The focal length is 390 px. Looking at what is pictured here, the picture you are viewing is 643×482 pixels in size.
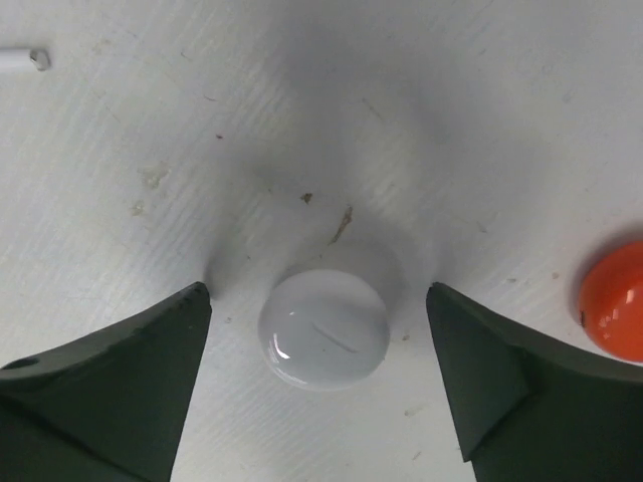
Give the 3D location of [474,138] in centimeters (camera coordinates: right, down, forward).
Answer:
(5.0, -3.5, 12.8)

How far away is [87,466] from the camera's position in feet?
0.240

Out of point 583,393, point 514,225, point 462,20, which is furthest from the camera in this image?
point 514,225

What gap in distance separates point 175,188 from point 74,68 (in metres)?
0.046

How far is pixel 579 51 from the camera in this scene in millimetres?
118

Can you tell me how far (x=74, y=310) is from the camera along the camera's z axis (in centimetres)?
15.5

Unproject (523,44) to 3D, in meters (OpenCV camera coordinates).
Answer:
(0.061, -0.060, 0.117)

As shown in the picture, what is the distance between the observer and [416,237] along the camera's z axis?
5.61 inches

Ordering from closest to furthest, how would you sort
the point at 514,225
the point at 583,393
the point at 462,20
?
the point at 583,393
the point at 462,20
the point at 514,225

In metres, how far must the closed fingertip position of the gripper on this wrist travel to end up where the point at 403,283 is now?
0.032

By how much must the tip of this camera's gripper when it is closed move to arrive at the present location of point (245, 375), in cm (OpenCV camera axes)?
(-3.2, 3.9, 1.9)

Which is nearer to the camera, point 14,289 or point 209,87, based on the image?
point 209,87

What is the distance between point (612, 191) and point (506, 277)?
0.046 m

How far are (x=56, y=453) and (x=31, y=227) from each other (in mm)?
106

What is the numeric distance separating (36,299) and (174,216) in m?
0.069

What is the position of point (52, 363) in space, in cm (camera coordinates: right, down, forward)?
(-5.1, 2.3, 7.3)

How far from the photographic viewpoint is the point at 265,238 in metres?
0.143

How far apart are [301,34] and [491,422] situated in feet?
0.387

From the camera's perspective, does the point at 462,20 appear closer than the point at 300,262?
Yes

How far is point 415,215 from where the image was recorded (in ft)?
0.456

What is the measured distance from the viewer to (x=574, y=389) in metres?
0.064

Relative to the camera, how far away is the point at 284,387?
0.171 metres

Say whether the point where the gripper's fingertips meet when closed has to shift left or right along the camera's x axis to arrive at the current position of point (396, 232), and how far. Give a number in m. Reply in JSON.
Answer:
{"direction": "right", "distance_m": 0.028}

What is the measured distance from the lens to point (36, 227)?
0.460ft

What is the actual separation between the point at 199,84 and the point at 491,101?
9.3cm

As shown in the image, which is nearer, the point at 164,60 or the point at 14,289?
the point at 164,60

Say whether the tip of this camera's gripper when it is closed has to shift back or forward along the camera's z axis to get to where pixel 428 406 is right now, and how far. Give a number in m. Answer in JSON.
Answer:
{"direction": "forward", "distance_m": 0.027}
